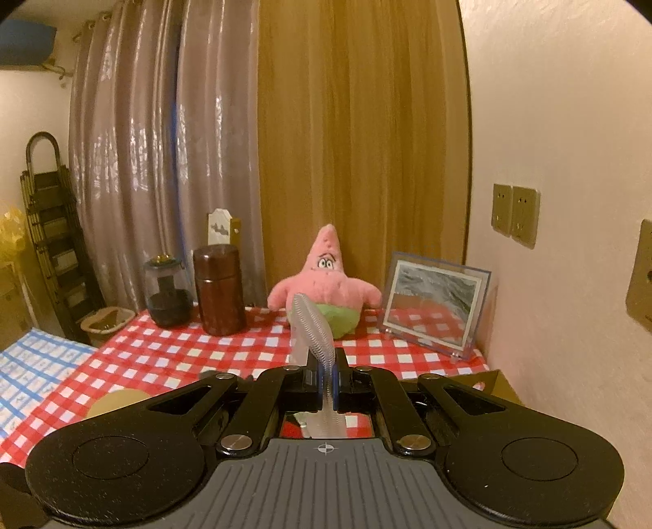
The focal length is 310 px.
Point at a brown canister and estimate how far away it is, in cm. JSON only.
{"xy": [218, 278], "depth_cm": 63.7}
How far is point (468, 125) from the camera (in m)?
0.596
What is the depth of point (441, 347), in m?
0.568
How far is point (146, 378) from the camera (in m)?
0.504
